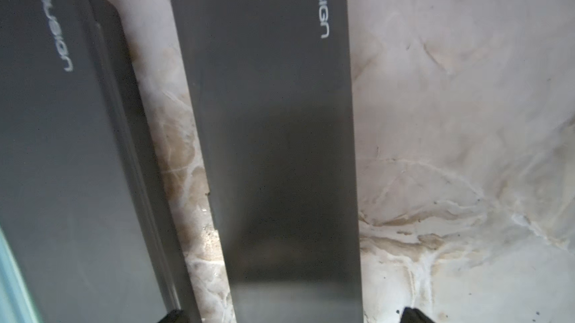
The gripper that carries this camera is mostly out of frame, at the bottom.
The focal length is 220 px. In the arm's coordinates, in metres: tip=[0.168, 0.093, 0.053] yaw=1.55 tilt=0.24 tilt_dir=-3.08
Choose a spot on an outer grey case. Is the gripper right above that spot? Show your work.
Outer grey case: pixel (269, 74)
Going straight down, the gripper lands at: (298, 289)
Gap right in the picture: about -0.013 m
Gap up in the picture: about 0.096 m
Picture right, in the arm's axes = (cos(yaw), sin(yaw)) = (cos(1.55), sin(1.55)) = (0.021, 1.000)
Picture up, in the arm's axes = (-sin(yaw), cos(yaw)) = (-1.000, 0.021)
Move = gap right * picture right + gap up * picture up = -0.013 * (0.021, 1.000) + 0.096 * (-1.000, 0.021) = (-0.096, -0.011) m
Target = tip + move = (0.168, 0.093) + (-0.096, -0.011) = (0.072, 0.082) m
Distance to move = sqrt((-0.096)^2 + (-0.011)^2) = 0.097 m
Lined up (within 0.02 m)? 0.097 >= 0.02, so no
